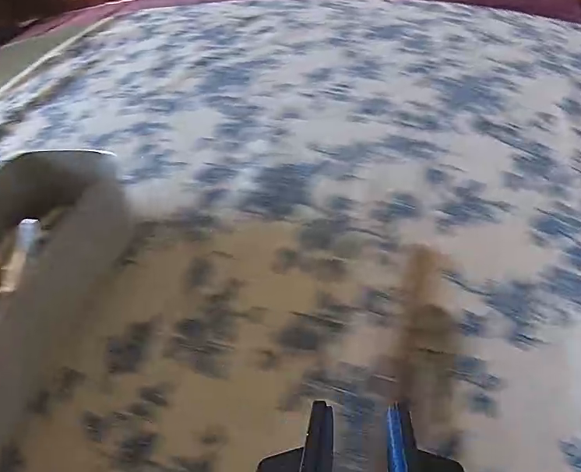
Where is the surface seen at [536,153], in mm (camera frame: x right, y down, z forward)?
(173, -64, 309)

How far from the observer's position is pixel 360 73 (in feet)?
1.407

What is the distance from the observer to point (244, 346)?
22.6 centimetres

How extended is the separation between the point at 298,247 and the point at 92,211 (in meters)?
0.119

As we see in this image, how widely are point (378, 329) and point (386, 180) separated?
11.7 cm

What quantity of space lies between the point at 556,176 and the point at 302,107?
209 millimetres

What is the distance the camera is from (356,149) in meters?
0.334

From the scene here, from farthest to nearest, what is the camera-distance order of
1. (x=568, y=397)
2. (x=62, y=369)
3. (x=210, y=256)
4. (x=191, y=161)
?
(x=191, y=161) > (x=210, y=256) > (x=62, y=369) > (x=568, y=397)

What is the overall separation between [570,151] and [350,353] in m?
0.234

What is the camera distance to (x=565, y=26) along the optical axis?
20.47 inches

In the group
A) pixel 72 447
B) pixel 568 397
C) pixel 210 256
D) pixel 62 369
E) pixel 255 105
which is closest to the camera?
pixel 568 397

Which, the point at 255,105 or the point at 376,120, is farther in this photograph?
the point at 255,105

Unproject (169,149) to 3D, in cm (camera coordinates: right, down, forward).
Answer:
(-9.8, -7.0, 37.5)

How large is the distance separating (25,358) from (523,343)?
246mm

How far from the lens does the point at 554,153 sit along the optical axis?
30.7cm

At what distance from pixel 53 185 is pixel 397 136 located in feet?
0.834

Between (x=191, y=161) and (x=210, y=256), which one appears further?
(x=191, y=161)

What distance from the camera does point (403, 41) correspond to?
0.486 m

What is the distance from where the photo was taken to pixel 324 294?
24.2cm

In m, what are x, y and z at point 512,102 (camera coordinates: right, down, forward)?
(0.183, -0.119, 0.366)

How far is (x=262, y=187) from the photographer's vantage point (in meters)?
0.316

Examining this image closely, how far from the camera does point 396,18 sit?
549 mm

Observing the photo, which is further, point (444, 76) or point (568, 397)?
point (444, 76)
